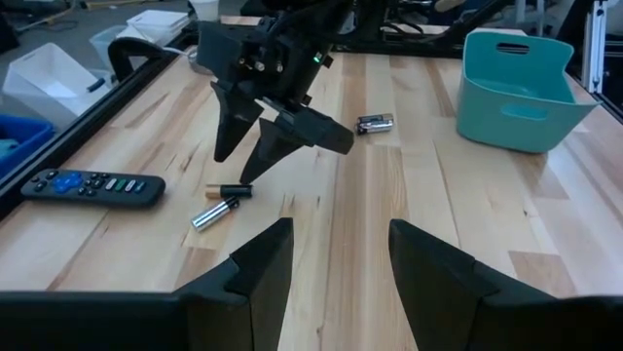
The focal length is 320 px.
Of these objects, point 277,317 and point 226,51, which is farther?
point 226,51

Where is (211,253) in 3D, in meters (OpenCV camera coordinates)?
(-0.097, 0.070, 0.295)

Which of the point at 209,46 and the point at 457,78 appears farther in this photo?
the point at 457,78

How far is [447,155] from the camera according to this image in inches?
15.84

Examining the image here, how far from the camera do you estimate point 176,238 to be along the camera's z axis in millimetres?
307

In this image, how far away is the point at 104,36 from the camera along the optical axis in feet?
7.887

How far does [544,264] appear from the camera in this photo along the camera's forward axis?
288 millimetres

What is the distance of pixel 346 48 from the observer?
0.650 metres

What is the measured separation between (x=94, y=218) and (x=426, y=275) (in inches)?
13.97

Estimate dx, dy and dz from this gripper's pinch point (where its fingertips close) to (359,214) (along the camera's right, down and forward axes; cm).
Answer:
(3.7, 1.9, 22.1)

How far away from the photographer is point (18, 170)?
0.348 m

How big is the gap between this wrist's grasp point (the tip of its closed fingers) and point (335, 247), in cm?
19.7

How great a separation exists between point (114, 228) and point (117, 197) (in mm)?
31

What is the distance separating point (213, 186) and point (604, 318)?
0.341 meters

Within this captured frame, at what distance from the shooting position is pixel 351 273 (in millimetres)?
281

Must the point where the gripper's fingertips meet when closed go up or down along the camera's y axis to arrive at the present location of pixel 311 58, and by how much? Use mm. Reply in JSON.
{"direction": "up", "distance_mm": 123}

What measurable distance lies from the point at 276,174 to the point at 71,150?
0.880 feet

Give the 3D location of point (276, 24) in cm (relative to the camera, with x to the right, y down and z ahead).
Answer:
(-3.0, -12.4, 25.2)

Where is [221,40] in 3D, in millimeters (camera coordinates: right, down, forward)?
(-76, -113, 256)

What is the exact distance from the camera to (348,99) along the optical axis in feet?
1.654

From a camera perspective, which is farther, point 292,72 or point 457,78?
point 457,78

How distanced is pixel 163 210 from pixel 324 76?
0.365 metres

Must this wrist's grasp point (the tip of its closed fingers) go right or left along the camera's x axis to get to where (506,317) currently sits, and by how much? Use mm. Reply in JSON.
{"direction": "right", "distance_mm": 21}

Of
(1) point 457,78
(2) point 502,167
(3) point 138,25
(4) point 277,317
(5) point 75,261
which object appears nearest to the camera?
(4) point 277,317

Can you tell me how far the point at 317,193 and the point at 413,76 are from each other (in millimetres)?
343

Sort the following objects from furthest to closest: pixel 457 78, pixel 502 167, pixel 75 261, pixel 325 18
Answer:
pixel 457 78 > pixel 502 167 > pixel 75 261 > pixel 325 18

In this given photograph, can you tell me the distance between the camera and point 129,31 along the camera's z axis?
2.386 meters
